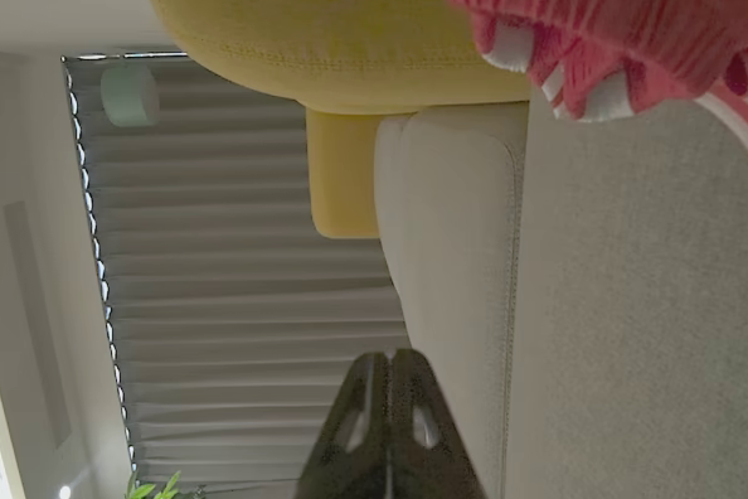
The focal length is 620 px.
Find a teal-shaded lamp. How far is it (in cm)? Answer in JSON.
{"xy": [127, 86], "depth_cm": 307.0}
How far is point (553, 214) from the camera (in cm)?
33.1
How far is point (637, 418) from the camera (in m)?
0.238
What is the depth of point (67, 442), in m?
4.079
